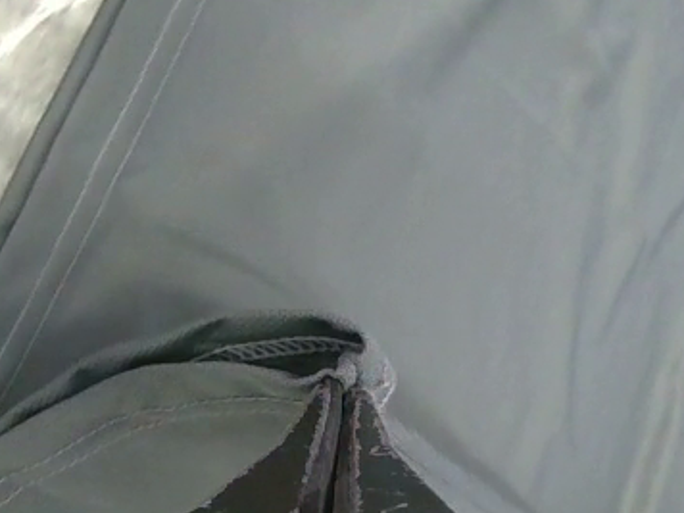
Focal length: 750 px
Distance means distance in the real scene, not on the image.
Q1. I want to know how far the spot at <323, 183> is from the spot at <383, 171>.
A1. 2.6 cm.

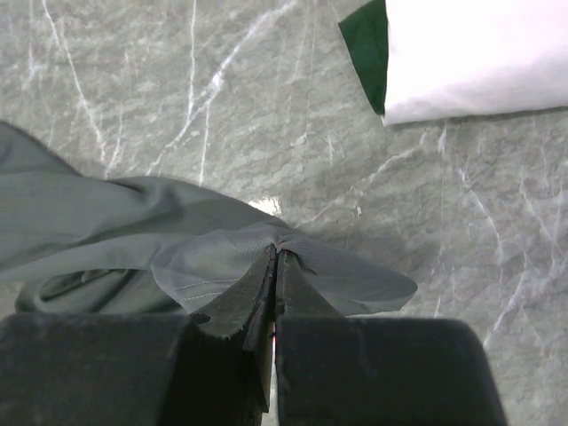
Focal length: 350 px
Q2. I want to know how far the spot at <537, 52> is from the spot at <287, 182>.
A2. 21.1 cm.

